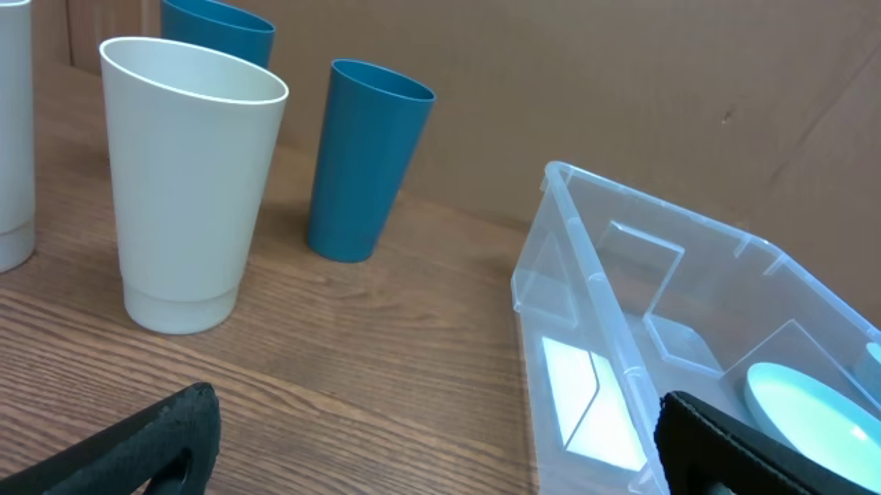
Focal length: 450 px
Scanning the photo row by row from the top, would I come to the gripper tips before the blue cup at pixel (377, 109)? no
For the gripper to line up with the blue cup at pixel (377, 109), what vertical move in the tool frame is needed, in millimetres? up: 18
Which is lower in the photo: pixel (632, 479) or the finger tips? pixel (632, 479)
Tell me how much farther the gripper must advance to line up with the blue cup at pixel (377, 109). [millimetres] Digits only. 281
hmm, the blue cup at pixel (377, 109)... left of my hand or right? left
